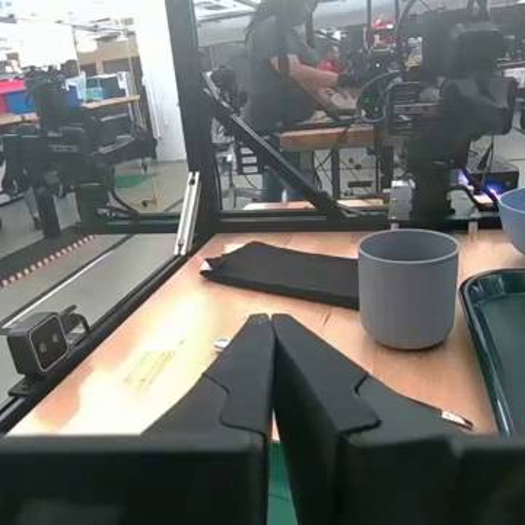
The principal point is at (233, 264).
Prompt: Suppose the camera sits at the origin with axes x right, y down, z forward. Where, in centimeters, is the grey mug?
Response: 15.9, 5.8, 40.0

